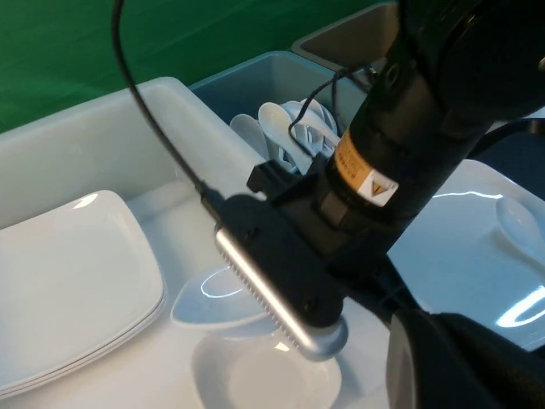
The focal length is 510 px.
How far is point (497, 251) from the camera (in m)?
0.562
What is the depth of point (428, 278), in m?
0.550
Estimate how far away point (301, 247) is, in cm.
25.3
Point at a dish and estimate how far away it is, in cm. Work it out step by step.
Pixel: (251, 374)
Opposite edges: (192, 371), (340, 371)
Size in the image = 340 - 192 = 148 px
Actual size ≈ 13.9 cm
Depth = focal length * actual size / size in the image = 510 * 13.9 / 148 = 47.9 cm
